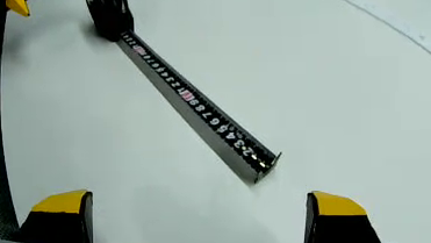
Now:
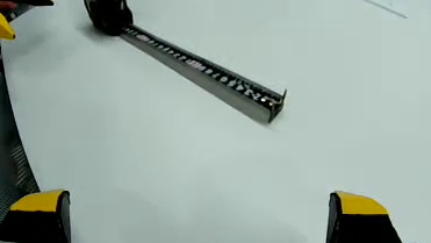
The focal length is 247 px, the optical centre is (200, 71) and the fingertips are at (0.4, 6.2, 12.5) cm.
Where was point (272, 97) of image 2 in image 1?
[264, 155]
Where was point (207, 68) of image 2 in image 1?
[199, 102]
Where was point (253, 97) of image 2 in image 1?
[243, 151]
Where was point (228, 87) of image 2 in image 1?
[217, 133]
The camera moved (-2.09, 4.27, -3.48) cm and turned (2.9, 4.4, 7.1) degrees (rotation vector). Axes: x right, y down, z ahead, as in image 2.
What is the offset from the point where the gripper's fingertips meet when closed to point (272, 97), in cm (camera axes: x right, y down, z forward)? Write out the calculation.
Same point in image 1: (264, 155)
Lens distortion: small
With the camera's turn undone = (264, 155) rotated by (-2.9, -4.4, -7.1) degrees = (256, 160)
Disparity in y = 160 − 97 = 63 px
Pixels from centre = 160 − 71 = 89 px
Depth = (focal length × move down − pixels from centre × move ahead) / disparity = (247 × 4.27 − 89 × (-3.48)) / 63 = (1054.69 − (-309.72)) / 63 = 1364.41 / 63 = 21.7 cm
Right of the camera ≈ 6.6 cm
Down from the camera ≈ 2.3 cm
From the fingertips = (right, down, depth) − fingertips = (6.6, 2.3, 21.7) − (0.4, 6.2, 12.5) = (6.2, -3.9, 9.2) cm
Is that point where the fingertips would close? no
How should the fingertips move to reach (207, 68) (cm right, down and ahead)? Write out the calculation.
Same point in image 1: (199, 102)
Lens distortion: small
With the camera's turn undone = (199, 102) rotated by (-2.9, -4.4, -7.1) degrees = (185, 116)
Disparity in y = 116 − 68 = 48 px
Pixels from centre = 116 − 71 = 45 px
Depth = (focal length × move down − pixels from centre × move ahead) / disparity = (247 × 4.27 − 45 × (-3.48)) / 48 = (1054.69 − (-156.6)) / 48 = 1211.29 / 48 = 25.2 cm
Right of the camera = (x − centre x) × depth / focal length = (207 − 200) × 25.2 / 247 = 0.7 cm
Down from the camera = (y − centre y) × depth / focal length = (68 − 71) × 25.2 / 247 = -0.3 cm
From the fingertips = (right, down, depth) − fingertips = (0.7, -0.3, 25.2) − (0.4, 6.2, 12.5) = (0.3, -6.5, 12.7) cm
Is that point where the fingertips would close? no
